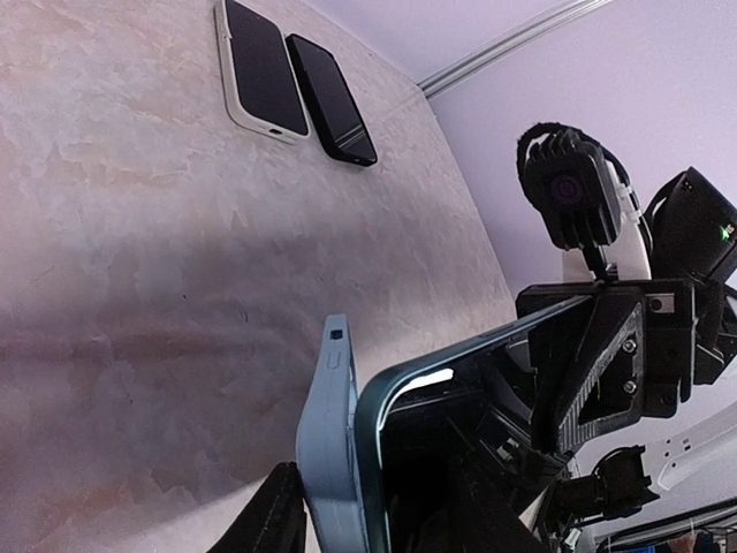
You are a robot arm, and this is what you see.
- Compute the depth of pixel (x=185, y=484) in camera coordinates. Reply in plain English.
- The camera is 14.2 cm from pixel (x=185, y=484).
- Determine the distance from pixel (x=185, y=484) to pixel (x=409, y=237). Reply in plain English.
- Around 31.5 cm, point to point.
- Measure pixel (x=625, y=51) to pixel (x=336, y=130), straight line. Reply in plain English.
- That's roughly 64.7 cm.
- camera to pixel (x=564, y=419) distance pls
Reply in plain English.
- It's 12.8 cm away.
- Where along the depth axis is pixel (x=625, y=51), counting from the camera? Reply in plain English.
- 58.6 cm, roughly.
- Please tell me whether pixel (x=336, y=130) or pixel (x=409, y=237) is farther from the camera. Reply in plain English.
- Pixel (x=409, y=237) is further away.
- I want to know how far pixel (x=477, y=164) is from pixel (x=413, y=55). Reply in plain English.
- Roughly 24.6 cm.
- i need the depth for pixel (x=477, y=164)
Reply in plain English.
- It's 76.8 cm away.
